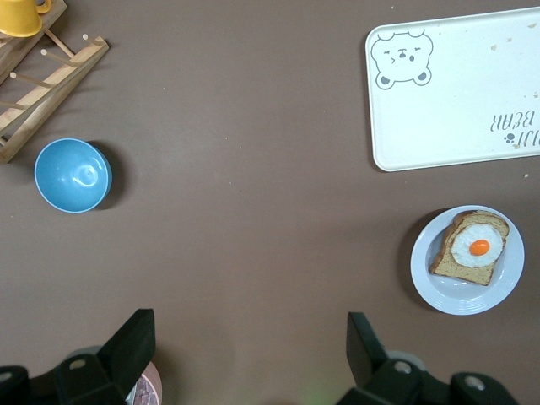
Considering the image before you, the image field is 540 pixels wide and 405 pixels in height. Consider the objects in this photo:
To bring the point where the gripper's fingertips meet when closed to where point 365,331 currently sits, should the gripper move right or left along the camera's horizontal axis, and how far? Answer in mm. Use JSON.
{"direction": "right", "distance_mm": 48}

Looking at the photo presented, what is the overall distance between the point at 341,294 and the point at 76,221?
0.558m

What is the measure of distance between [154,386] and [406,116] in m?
0.711

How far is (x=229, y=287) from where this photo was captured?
26.43 inches

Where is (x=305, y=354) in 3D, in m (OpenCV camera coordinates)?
(0.068, 0.315, 0.691)

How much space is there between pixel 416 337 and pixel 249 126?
1.822 feet

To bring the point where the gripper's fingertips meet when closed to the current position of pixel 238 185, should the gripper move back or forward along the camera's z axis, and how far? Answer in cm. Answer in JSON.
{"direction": "forward", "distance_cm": 47.9}

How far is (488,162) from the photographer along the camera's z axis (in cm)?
63.6

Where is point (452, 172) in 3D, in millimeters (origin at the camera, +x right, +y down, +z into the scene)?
(353, -66, 638)

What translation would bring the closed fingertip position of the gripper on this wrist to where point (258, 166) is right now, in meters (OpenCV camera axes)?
(-0.017, -0.139, 0.474)

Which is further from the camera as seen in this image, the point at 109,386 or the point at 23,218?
the point at 23,218

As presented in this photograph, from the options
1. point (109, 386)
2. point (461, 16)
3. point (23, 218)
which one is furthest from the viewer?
point (23, 218)

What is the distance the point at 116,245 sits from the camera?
2.168 feet

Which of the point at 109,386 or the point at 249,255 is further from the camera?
the point at 249,255

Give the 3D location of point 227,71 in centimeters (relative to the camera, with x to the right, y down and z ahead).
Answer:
(-8.6, -25.5, 61.5)

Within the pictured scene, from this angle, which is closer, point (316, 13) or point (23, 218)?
point (316, 13)

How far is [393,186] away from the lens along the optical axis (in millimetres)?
643

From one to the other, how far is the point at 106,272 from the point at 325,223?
18.03 inches

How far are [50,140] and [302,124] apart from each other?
1.619 ft

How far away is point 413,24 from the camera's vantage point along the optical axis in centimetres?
59.8

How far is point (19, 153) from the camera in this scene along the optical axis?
0.638 m

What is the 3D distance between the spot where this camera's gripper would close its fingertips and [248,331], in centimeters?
55.8

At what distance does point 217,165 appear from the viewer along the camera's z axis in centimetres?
63.9

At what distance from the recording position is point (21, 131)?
0.609 metres

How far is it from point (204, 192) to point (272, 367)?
0.397 metres

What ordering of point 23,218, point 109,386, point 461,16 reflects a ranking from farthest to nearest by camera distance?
point 23,218 → point 461,16 → point 109,386

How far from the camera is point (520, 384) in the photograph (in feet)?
2.286
